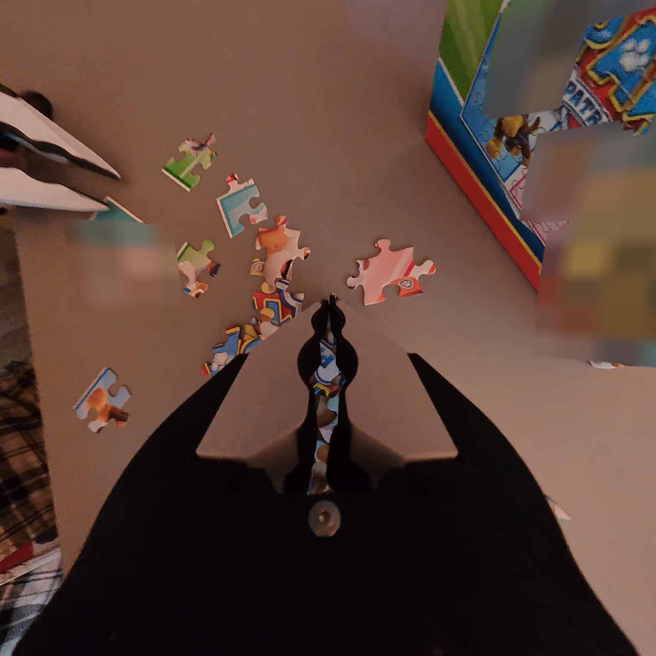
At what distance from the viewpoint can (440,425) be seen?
71 millimetres

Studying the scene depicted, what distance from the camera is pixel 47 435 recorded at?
0.723ft

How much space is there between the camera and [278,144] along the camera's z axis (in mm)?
218

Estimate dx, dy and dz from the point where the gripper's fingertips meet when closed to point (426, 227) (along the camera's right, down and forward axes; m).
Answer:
(0.066, -0.053, 0.033)

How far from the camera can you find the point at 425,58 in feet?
0.67

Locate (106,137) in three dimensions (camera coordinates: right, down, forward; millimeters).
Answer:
(-206, -176, 255)

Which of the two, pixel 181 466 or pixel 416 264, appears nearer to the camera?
pixel 181 466

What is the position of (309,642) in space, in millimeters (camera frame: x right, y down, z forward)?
(-3, 42, 37)

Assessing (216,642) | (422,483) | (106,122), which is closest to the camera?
(216,642)

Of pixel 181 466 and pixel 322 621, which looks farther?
pixel 181 466

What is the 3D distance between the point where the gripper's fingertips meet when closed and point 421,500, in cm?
11.2

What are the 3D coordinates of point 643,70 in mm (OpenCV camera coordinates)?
(85, -70, 75)

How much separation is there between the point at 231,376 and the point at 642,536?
0.21 m

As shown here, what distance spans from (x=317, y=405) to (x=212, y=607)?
14.1 cm

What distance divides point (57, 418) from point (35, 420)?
0.566 feet

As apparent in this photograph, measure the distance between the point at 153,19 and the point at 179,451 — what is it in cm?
40.7

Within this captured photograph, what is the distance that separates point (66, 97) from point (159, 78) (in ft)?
0.35

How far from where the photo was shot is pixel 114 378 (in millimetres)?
215

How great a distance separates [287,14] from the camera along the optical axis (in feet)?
0.77

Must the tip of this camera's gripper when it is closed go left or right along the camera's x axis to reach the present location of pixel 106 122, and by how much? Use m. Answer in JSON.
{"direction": "left", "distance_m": 0.208}

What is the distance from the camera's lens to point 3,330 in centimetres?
112.7

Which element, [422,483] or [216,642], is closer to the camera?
[216,642]

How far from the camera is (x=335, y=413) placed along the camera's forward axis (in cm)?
17.8

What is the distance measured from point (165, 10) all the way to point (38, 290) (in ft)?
0.95

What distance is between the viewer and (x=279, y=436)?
67 mm

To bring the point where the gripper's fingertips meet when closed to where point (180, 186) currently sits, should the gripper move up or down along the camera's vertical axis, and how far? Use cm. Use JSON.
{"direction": "up", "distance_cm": 10.4}

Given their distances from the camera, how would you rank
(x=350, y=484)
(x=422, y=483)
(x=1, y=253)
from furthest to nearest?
(x=1, y=253)
(x=350, y=484)
(x=422, y=483)
